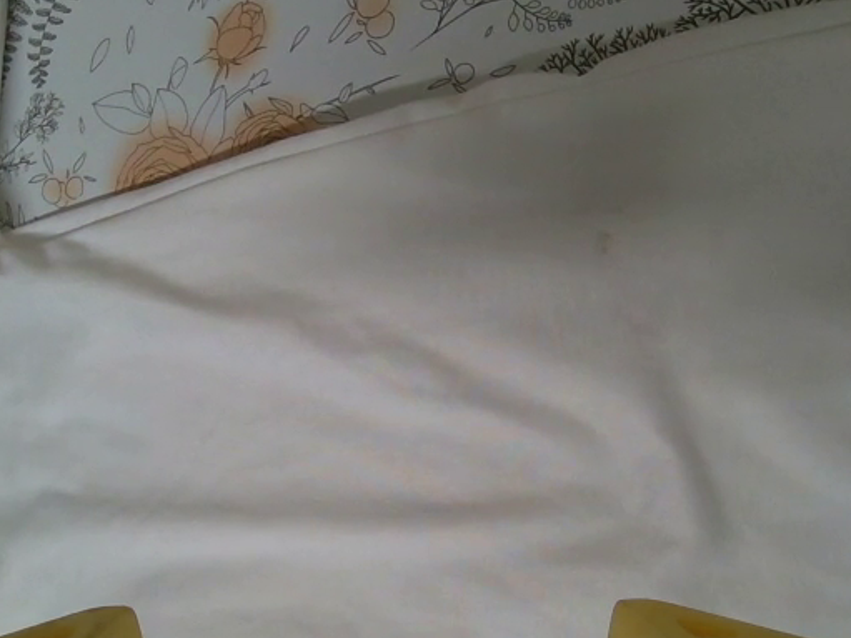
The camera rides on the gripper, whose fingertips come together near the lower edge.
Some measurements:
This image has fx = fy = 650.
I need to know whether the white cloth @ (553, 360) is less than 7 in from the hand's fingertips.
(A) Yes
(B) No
(A) Yes
